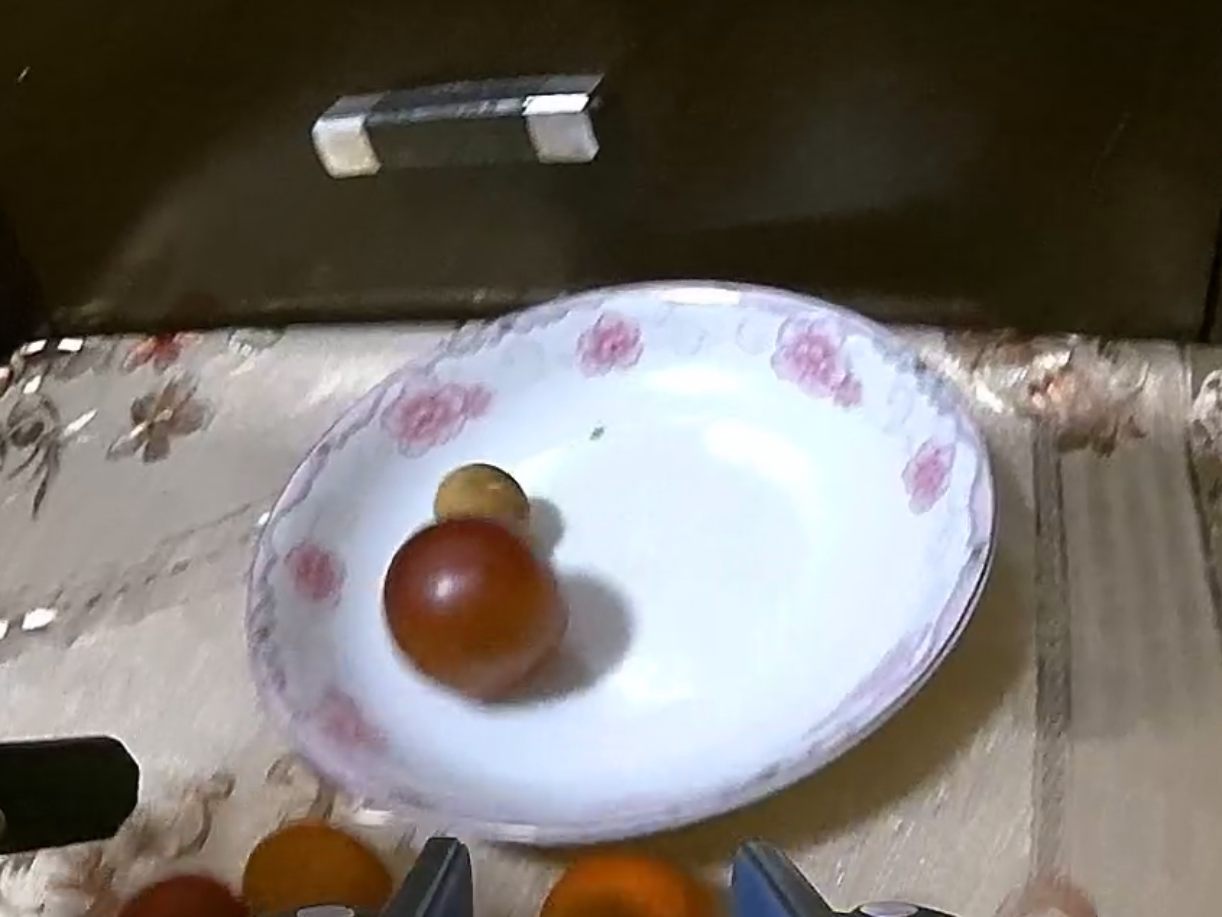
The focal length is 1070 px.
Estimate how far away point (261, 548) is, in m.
0.266
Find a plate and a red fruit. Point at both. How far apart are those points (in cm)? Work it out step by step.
Plate: at (906, 599), depth ≈ 23.4 cm
Red fruit: at (475, 603), depth ≈ 23.6 cm
Difference across the image ≈ 9.6 cm
Depth difference = 23.6 − 23.4 = 0.2 cm
Total distance = √(difference across the image² + depth difference²) = √(9.6² + 0.2²) = 9.6 cm
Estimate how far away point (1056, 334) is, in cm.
29.9
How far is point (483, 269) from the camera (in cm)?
34.3
